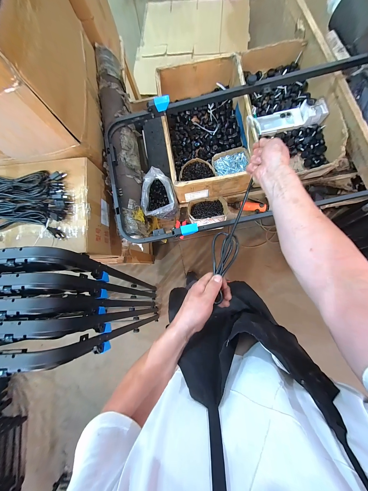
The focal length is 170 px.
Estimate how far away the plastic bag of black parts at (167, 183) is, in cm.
75.8
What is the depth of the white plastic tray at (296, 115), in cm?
73.4
